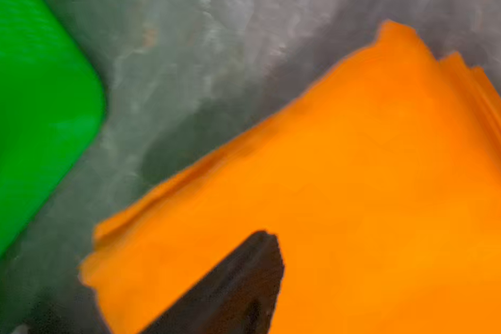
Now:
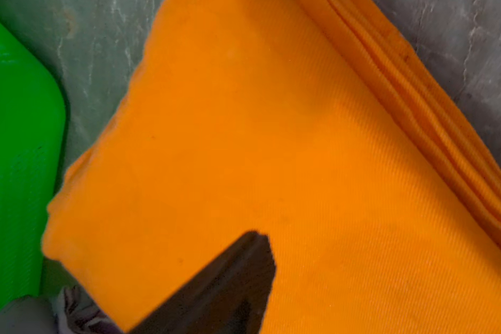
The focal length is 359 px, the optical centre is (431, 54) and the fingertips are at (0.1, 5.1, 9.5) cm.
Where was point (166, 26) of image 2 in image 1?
[339, 76]
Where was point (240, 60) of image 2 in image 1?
[407, 118]
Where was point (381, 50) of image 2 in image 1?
out of view
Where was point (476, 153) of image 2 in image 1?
out of view
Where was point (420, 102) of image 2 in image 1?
out of view
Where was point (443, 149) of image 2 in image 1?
out of view
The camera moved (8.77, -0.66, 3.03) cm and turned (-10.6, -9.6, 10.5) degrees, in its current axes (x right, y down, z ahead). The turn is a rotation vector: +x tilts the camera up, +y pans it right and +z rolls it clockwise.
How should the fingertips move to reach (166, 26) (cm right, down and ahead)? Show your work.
Same point in image 1: (339, 76)
Lens distortion: small
With the camera's turn undone = (339, 76) rotated by (10.6, 9.6, -10.5) degrees = (400, 20)
Parallax in x = 400 - 166 = 234 px
Pixels from centre = 400 - 431 = -31 px
Depth = (focal length * move right - pixels from centre * move ahead) / parallax = (359 * 8.77 - (-31) * 3.03) / 234 = (3148.43 - (-93.93)) / 234 = 3242.36 / 234 = 13.9 cm
Right of the camera = (x - centre x) * depth / focal length = (166 - 431) * 13.9 / 359 = -10.3 cm
Down from the camera = (y - centre y) * depth / focal length = (26 - 54) * 13.9 / 359 = -1.1 cm
Offset = (right, down, depth) - fingertips = (-10.3, -1.1, 13.9) - (0.1, 5.1, 9.5) = (-10.4, -6.2, 4.4) cm
Between the fingers? no
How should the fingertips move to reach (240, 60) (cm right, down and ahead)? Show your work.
Same point in image 1: (407, 118)
Lens distortion: small
With the camera's turn undone = (407, 118) rotated by (10.6, 9.6, -10.5) degrees = (473, 49)
Parallax in x = 473 - 240 = 233 px
Pixels from centre = 473 - 431 = 42 px
Depth = (focal length * move right - pixels from centre * move ahead) / parallax = (359 * 8.77 - 42 * 3.03) / 233 = (3148.43 - 127.26) / 233 = 3021.17 / 233 = 13.0 cm
Right of the camera = (x - centre x) * depth / focal length = (240 - 431) * 13.0 / 359 = -6.9 cm
Down from the camera = (y - centre y) * depth / focal length = (60 - 54) * 13.0 / 359 = 0.2 cm
Offset = (right, down, depth) - fingertips = (-6.9, 0.2, 13.0) - (0.1, 5.1, 9.5) = (-7.0, -4.9, 3.5) cm
Between the fingers? no
